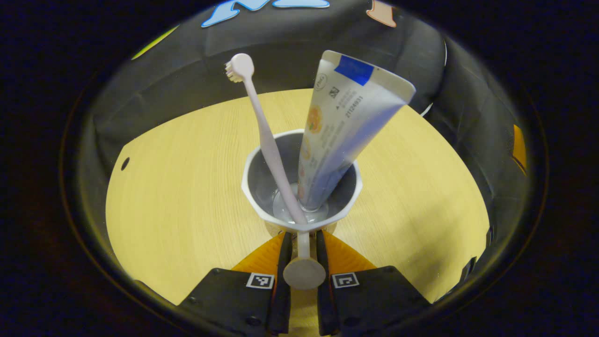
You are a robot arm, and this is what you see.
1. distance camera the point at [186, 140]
Roughly 28.8 centimeters.
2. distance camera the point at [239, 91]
Roughly 38.3 centimeters.
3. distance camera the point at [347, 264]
Roughly 7.6 centimeters.
